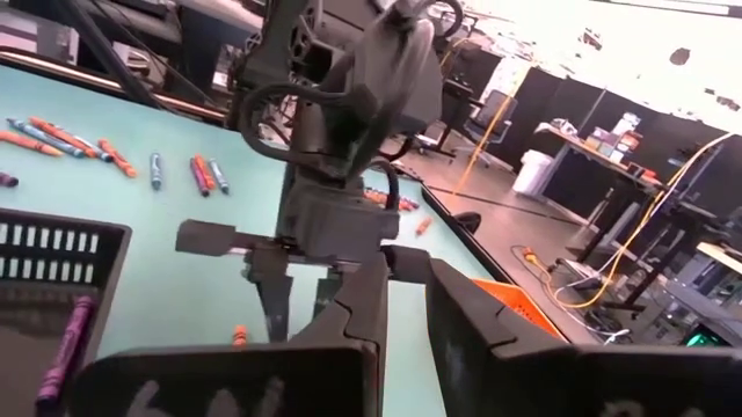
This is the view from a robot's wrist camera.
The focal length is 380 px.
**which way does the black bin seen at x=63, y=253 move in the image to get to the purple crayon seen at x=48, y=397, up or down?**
down

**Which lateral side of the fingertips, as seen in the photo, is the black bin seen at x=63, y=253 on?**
left

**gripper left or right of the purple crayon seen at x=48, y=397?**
right

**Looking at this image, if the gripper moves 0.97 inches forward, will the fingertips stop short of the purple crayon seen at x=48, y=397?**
yes

